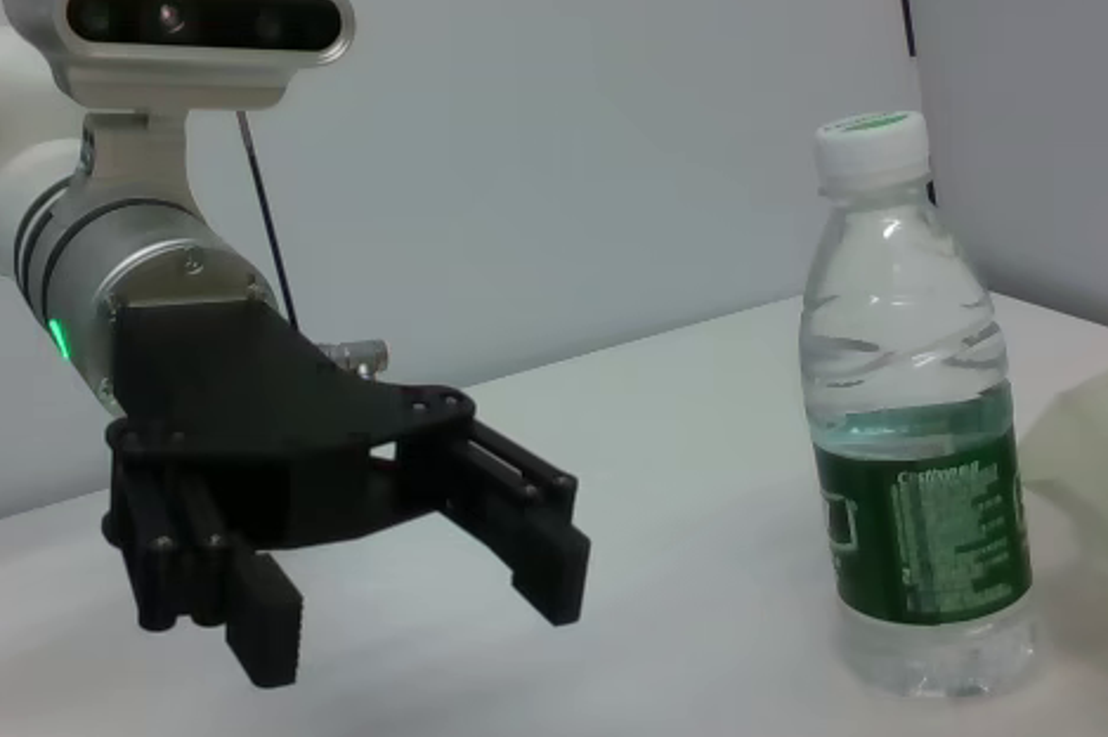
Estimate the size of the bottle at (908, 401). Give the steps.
True size ≈ 17.5 cm
Edge pixels: (872, 114), (945, 695)
Size in the image = sqrt((945 - 872)^2 + (695 - 114)^2) = 586 px
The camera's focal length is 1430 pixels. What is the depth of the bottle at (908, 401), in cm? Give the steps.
Distance from the camera = focal length * true size / size in the image = 1430 * 17.5 / 586 = 42.7 cm
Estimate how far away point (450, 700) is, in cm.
49.6
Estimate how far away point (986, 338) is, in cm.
41.9
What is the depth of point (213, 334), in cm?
37.3
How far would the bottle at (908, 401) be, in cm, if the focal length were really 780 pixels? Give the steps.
Distance from the camera = focal length * true size / size in the image = 780 * 17.5 / 586 = 23.3 cm
